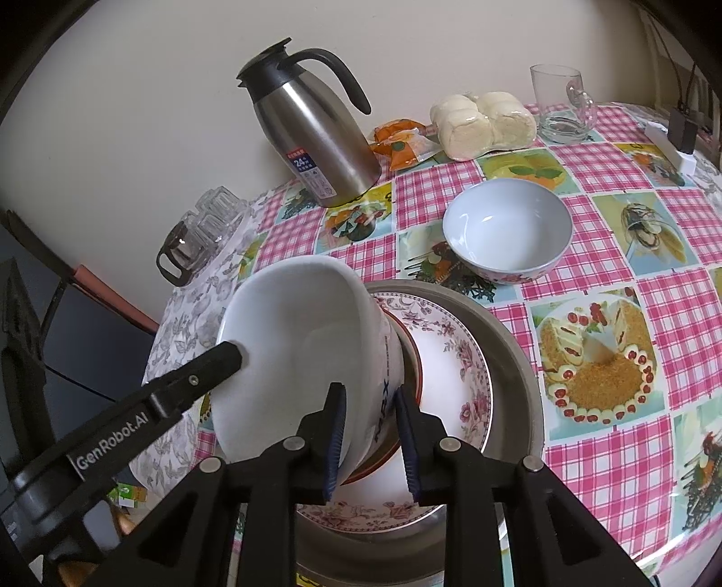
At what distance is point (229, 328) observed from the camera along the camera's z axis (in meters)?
0.146

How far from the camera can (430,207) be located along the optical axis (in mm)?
317

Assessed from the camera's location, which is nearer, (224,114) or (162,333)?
(224,114)

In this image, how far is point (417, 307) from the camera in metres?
0.210

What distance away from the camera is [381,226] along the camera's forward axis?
344 millimetres

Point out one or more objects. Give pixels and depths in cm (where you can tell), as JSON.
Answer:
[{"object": "steel thermos jug", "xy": [316, 136], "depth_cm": 31.7}, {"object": "glass mug", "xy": [560, 104]}, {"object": "red-rimmed dish", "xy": [413, 361], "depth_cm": 15.3}, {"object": "metal basin", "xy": [510, 361], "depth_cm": 15.6}, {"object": "orange packet", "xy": [402, 140], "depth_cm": 35.5}, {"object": "smaller white bowl", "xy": [506, 226], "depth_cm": 23.5}]

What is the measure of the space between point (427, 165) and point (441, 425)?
0.394 m

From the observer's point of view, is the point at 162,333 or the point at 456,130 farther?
the point at 162,333

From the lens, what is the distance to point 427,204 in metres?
0.323

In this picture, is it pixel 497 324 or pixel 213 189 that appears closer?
pixel 497 324

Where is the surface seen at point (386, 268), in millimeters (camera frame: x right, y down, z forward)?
(23, -55, 306)

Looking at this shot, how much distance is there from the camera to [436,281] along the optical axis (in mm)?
267

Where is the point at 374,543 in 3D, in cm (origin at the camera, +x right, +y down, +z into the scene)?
(0.6, 15.4, 14.3)

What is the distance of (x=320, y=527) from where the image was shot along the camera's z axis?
0.161 m

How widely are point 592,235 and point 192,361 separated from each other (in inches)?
13.66

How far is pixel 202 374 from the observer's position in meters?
0.119

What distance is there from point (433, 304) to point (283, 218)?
1.295 feet

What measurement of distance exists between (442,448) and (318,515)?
132 mm
